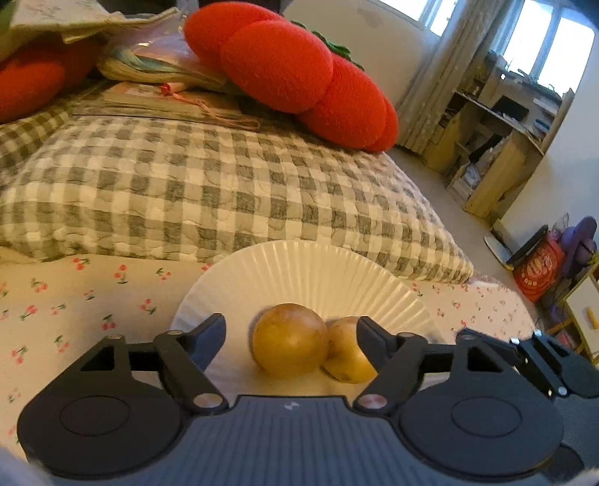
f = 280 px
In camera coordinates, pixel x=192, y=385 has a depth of 6.6 cm.
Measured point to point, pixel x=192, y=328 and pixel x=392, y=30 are 240.1 cm apart.
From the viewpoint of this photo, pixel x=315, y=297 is 22.1 cm away.
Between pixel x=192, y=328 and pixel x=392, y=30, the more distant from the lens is pixel x=392, y=30.
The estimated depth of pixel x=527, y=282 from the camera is 114.1 cm.
